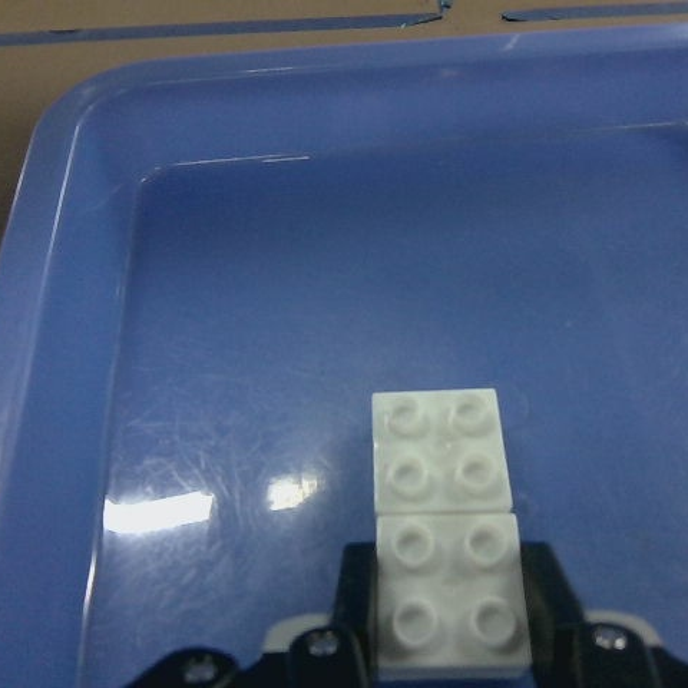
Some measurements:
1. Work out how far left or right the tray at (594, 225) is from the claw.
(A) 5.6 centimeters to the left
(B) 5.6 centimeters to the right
(B) 5.6 centimeters to the right
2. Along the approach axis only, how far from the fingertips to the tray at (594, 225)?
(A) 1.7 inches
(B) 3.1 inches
(B) 3.1 inches
